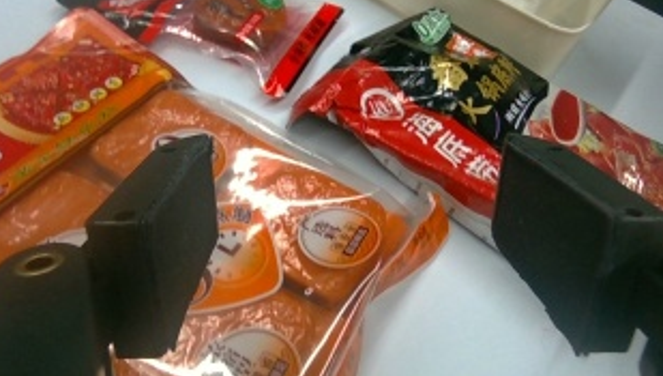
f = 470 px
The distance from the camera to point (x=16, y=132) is 22.4 cm.
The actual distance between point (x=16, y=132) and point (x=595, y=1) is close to 37.9 cm.
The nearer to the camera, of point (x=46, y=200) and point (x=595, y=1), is point (x=46, y=200).
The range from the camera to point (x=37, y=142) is 22.0 cm.
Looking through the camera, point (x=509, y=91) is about 28.2 cm away.
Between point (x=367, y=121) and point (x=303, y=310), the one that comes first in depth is point (x=303, y=310).
